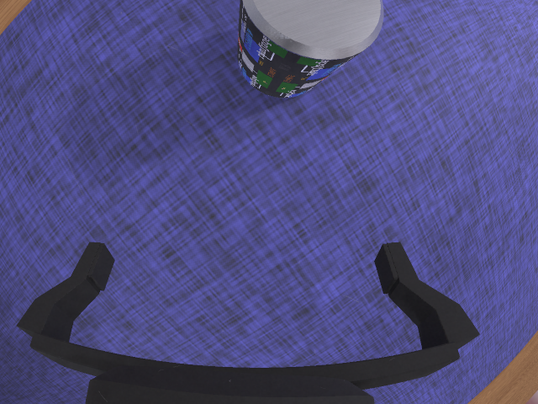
Question: How far to the left or right of where the gripper is pointing is pixel (126, 165)?
A. 10.7 cm to the right B. 10.7 cm to the left
Answer: B. 10.7 cm to the left

Question: How far to the left or right of where the gripper is pointing is the can at (302, 40)?
A. 2.7 cm to the left B. 2.7 cm to the right
Answer: B. 2.7 cm to the right

Question: how much further does the gripper need to advance to be level with the can at (302, 40)
A. 12.7 cm B. 6.8 cm
Answer: B. 6.8 cm

Question: Tell me how much farther the gripper must advance to line up with pixel (126, 165).
A. 6.8 cm B. 11.8 cm
Answer: B. 11.8 cm

Question: How far is pixel (204, 15) beyond where the jaws currently end, along the gripper axis?
A. 12.1 cm B. 19.3 cm
Answer: B. 19.3 cm

Question: Which way must you shift to be aligned with pixel (489, 14): left or right?
A. left B. right
Answer: B. right

